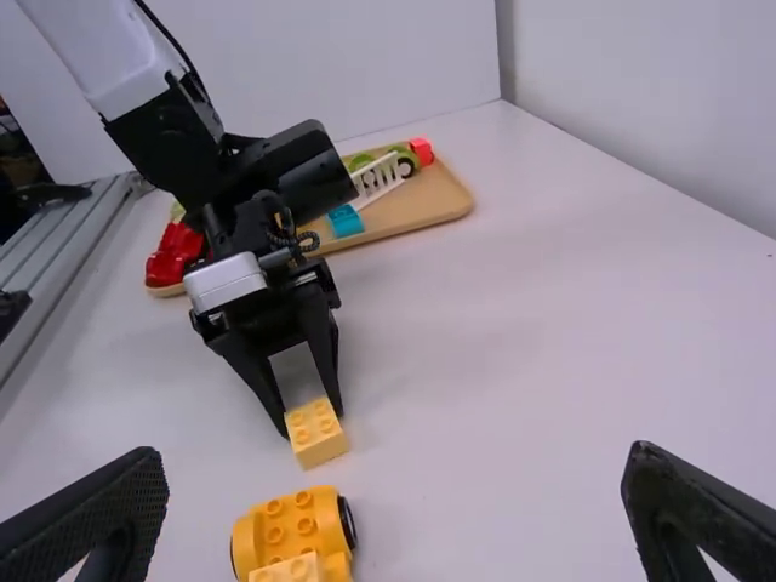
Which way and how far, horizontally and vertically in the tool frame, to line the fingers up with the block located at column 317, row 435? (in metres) Left: 0.047 meters, down: 0.136 meters
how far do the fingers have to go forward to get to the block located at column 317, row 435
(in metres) 0.160 meters
